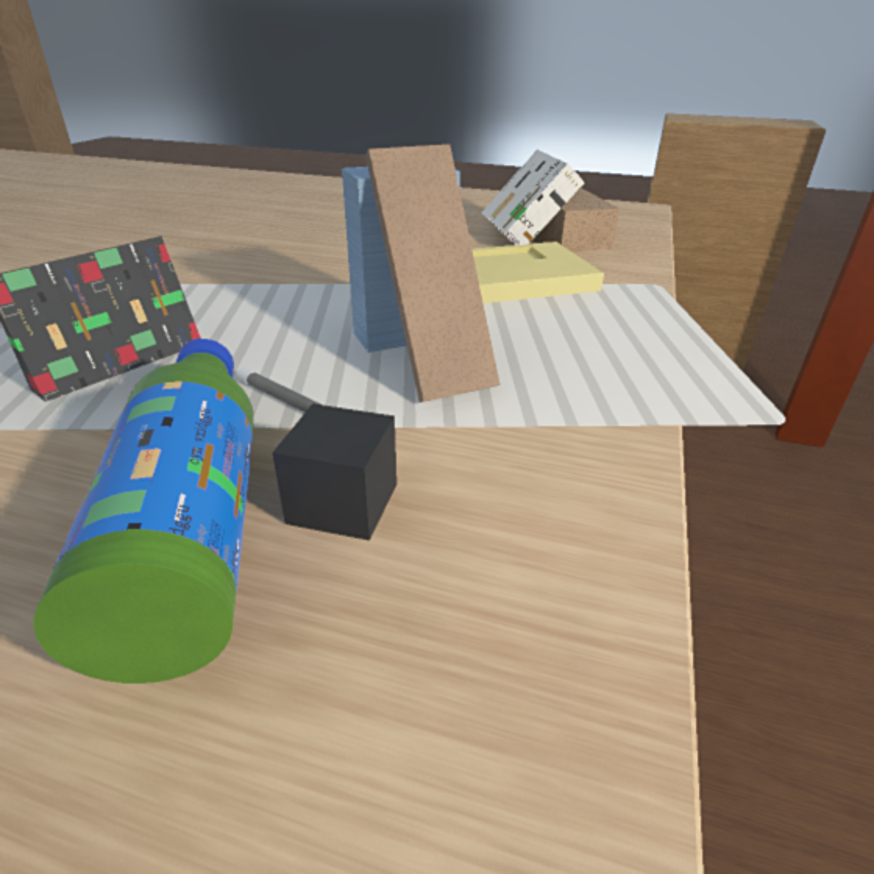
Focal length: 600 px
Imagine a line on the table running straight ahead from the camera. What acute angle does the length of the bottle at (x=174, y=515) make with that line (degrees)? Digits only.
12
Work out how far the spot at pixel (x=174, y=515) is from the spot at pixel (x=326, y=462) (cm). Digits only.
6.5
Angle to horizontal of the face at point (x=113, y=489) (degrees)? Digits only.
17
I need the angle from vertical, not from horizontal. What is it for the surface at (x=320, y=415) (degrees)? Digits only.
90
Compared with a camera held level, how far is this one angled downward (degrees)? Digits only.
35
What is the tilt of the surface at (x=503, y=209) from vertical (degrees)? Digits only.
43
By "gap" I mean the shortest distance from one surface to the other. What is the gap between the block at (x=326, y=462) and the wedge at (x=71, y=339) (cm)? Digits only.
17.3
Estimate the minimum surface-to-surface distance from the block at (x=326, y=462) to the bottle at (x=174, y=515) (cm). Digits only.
1.2
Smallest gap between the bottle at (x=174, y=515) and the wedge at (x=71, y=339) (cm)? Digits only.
7.5
